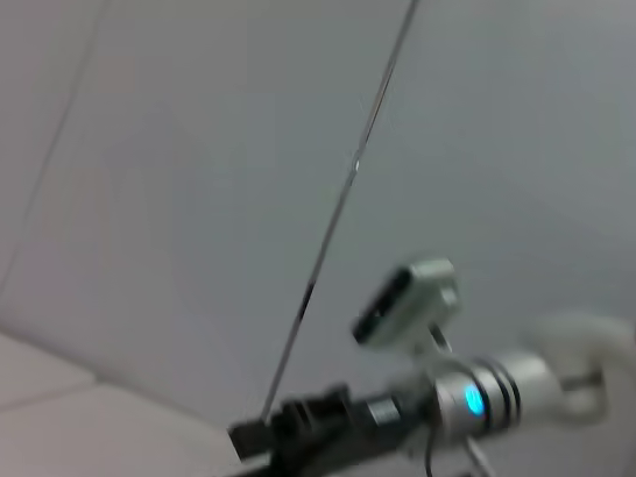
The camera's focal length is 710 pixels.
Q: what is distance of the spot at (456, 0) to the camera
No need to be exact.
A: 79 centimeters
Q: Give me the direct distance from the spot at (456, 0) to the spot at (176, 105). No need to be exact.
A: 34 centimeters
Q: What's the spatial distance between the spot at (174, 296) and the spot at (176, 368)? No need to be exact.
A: 8 centimeters
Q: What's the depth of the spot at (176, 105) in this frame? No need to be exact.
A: 85 centimeters
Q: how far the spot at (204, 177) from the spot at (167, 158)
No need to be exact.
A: 5 centimeters
